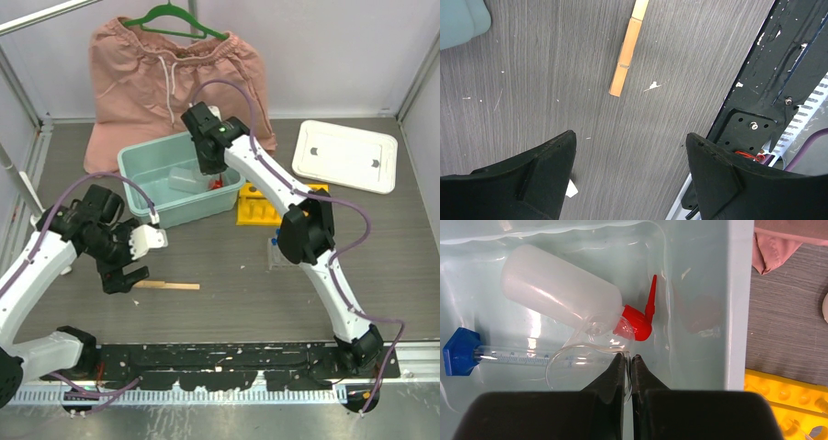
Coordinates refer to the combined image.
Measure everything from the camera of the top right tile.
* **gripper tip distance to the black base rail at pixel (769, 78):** 8 inches
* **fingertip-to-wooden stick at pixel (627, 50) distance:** 4 inches
